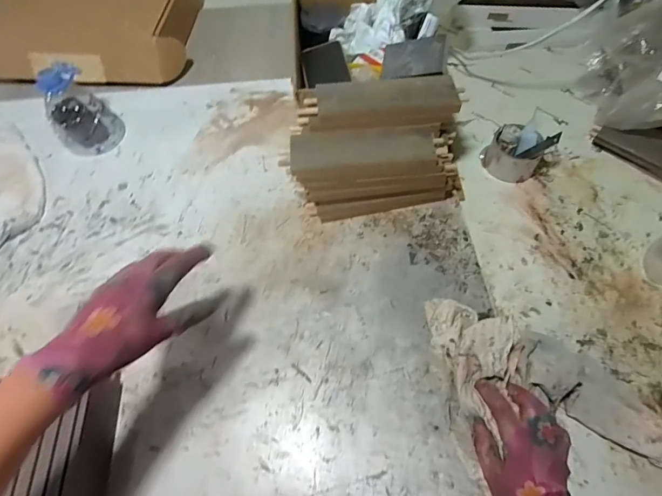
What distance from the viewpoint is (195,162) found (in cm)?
70.2

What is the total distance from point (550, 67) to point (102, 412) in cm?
102.7

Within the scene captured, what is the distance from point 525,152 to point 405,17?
320 millimetres

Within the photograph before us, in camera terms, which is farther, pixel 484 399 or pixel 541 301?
pixel 541 301

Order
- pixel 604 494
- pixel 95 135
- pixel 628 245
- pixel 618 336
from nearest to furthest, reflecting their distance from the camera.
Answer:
pixel 604 494 → pixel 618 336 → pixel 628 245 → pixel 95 135

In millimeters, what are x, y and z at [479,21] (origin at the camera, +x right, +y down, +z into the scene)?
(343, -521, 869)

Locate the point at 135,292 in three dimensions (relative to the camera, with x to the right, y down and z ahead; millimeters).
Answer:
(-173, 40, 357)

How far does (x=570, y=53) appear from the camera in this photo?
2.746ft

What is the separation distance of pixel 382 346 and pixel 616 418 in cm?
29.2

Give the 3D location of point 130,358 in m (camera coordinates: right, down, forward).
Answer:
(-0.171, 0.095, 0.344)

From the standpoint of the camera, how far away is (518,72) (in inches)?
32.82

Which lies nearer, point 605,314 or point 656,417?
point 656,417

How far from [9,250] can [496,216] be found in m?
0.782

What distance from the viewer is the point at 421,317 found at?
529 mm

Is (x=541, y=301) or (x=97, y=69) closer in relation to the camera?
(x=541, y=301)

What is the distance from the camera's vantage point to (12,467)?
28.5 centimetres

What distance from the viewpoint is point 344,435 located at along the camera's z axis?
1.511ft

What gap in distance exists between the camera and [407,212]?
0.621 metres

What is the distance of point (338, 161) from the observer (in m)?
0.542

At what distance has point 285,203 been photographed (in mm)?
645

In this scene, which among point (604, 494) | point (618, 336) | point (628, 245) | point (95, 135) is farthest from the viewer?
point (95, 135)

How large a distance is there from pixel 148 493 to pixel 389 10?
805 millimetres

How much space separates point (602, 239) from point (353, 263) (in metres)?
0.408
